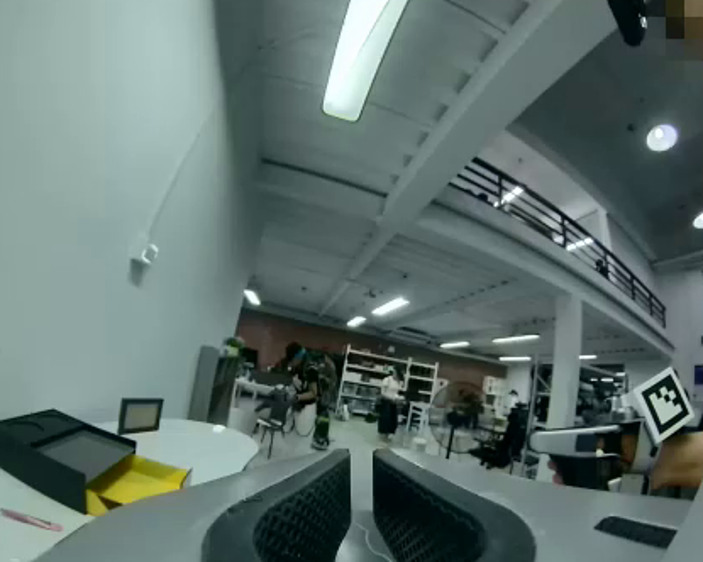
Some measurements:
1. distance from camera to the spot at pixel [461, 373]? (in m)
4.013 metres
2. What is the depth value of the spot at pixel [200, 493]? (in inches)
2.2 inches
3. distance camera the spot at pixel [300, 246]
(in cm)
358.2 centimetres
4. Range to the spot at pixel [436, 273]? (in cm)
344.3 centimetres
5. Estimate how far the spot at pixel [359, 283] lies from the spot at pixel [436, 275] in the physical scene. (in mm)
1146 millimetres
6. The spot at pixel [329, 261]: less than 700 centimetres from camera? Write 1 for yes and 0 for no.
1
